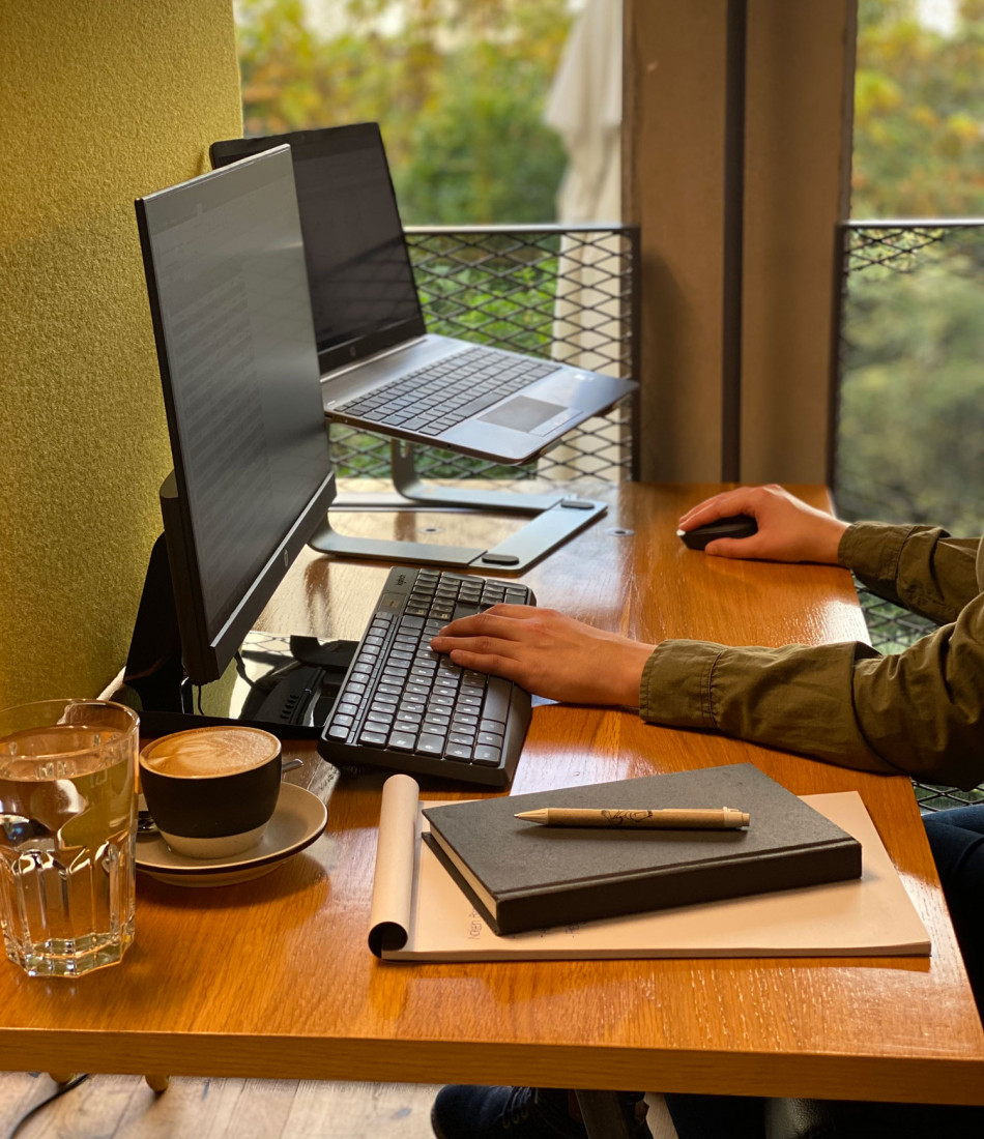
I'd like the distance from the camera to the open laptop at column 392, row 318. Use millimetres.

1901 mm

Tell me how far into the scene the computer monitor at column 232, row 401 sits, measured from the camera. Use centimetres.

130.3 cm

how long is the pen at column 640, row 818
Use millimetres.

135 mm

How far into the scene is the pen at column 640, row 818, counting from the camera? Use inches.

44.5 in

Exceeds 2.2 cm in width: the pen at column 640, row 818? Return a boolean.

false

